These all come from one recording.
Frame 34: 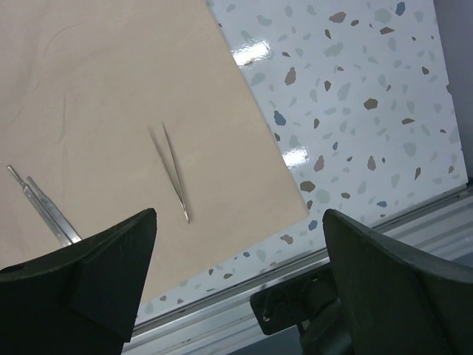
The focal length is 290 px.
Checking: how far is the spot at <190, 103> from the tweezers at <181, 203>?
Roughly 12.7 cm in a straight line.
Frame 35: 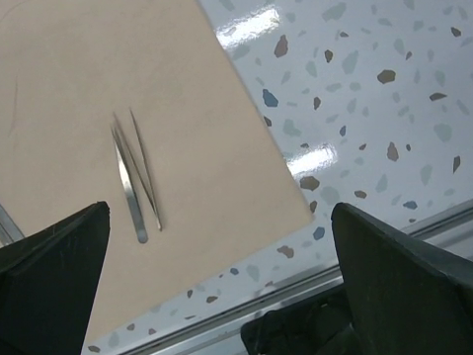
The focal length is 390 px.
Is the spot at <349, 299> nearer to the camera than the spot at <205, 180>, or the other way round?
The spot at <349, 299>, I think.
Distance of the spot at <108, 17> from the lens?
Maybe 37.3 cm.
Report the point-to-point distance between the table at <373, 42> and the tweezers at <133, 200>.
It comes to 29.8 cm.
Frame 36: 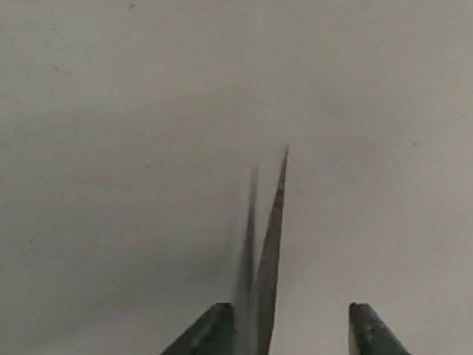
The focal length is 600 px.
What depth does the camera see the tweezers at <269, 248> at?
Close to 17.6 cm.
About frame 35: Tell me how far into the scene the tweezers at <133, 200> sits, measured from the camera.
Somewhere near 41.0 cm.
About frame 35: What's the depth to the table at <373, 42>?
Roughly 39.4 cm.
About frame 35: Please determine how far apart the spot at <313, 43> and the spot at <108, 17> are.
Looks like 20.5 cm.
